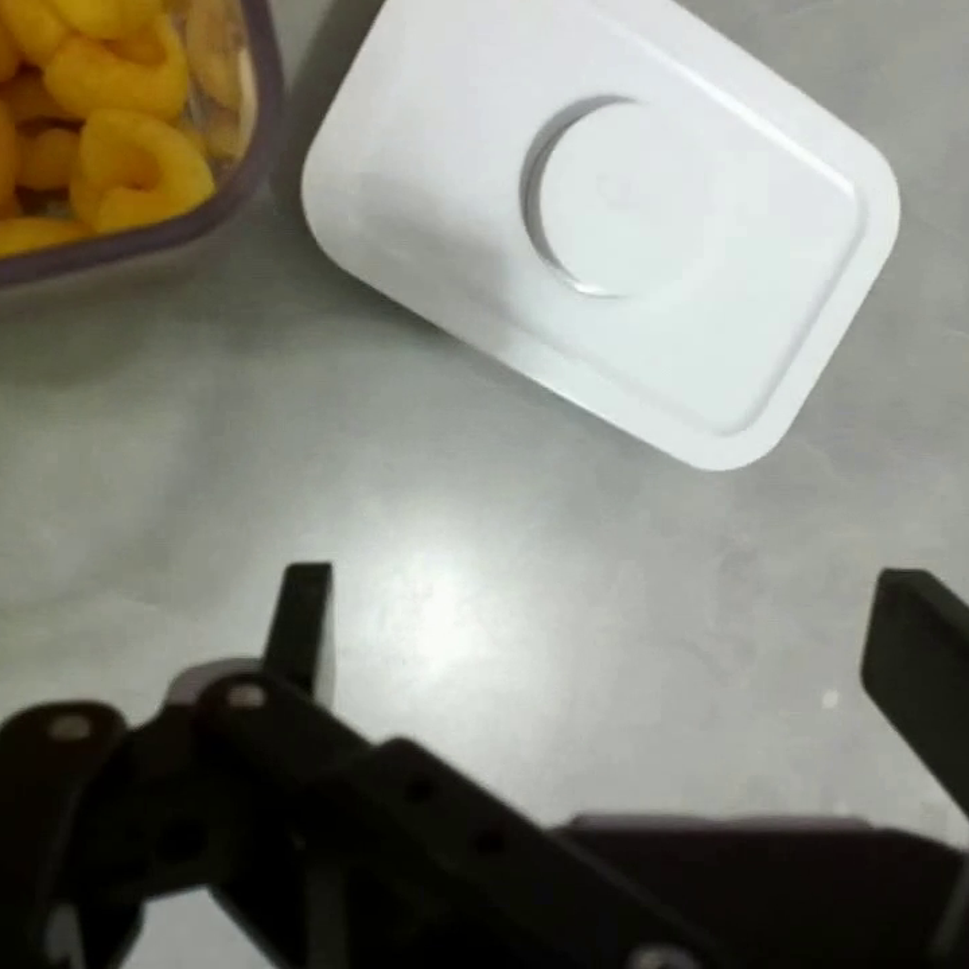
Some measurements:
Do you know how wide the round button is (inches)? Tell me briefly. About 2.3 in across.
